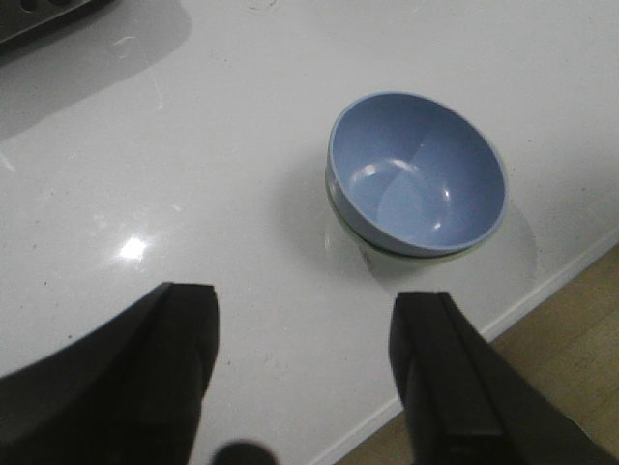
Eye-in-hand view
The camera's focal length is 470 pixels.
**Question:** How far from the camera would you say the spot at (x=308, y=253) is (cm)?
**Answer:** About 38.4 centimeters.

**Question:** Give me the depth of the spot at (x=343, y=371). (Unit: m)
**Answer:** That's 0.343 meters.

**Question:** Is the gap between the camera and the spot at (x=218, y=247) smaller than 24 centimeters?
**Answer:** No.

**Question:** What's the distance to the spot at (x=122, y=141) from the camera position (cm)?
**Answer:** About 44.1 centimeters from the camera.

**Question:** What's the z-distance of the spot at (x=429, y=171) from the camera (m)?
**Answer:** 0.393 meters or so.

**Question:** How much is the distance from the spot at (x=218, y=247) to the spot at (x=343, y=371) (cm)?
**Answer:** Straight line: 13.9 centimeters.

